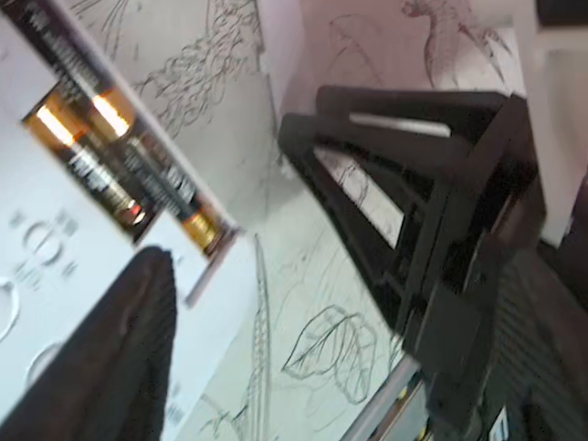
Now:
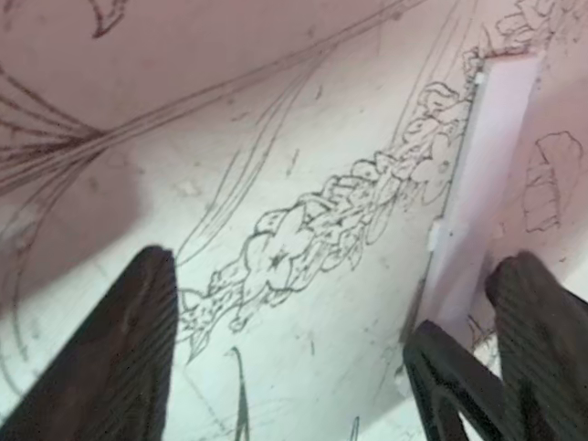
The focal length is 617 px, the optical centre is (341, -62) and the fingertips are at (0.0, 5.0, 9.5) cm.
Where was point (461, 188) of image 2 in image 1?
[269, 51]
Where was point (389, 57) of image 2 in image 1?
out of view
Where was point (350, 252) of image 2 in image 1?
[202, 110]
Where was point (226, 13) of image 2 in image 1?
out of view
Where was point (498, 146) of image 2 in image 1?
[283, 13]
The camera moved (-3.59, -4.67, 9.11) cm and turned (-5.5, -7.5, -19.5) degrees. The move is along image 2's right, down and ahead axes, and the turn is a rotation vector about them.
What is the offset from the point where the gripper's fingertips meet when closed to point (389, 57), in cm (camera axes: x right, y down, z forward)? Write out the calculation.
In image 1: out of view, so can't triangulate
Estimated depth ≈ 13.3 cm
Right of the camera ≈ 1.0 cm
Down from the camera ≈ 2.4 cm
From the fingertips = (right, down, depth) − fingertips = (1.0, 2.4, 13.3) − (0.0, 5.0, 9.5) = (1.0, -2.6, 3.8) cm
Is that point where the fingertips would close? no
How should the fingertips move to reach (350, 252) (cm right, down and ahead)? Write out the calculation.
In image 1: (202, 110)
Lens distortion: small
Corrected for the turn = (202, 110) rotated by (5.5, 7.5, 19.5) degrees = (248, 5)
Shift in y = 5 − 252 = -247 px
Pixels from centre = 5 − (-62) = 67 px
Depth = (focal length × move down − pixels from centre × move ahead) / shift = (617 × (-4.67) − 67 × 9.11) / (-247) = (-2881.39 − 610.37) / (-247) = -3491.76 / (-247) = 14.1 cm
Right of the camera ≈ 0.2 cm
Down from the camera ≈ 6.7 cm
From the fingertips = (right, down, depth) − fingertips = (0.2, 6.7, 14.1) − (0.0, 5.0, 9.5) = (0.2, 1.7, 4.6) cm
Is that point where the fingertips would close? no
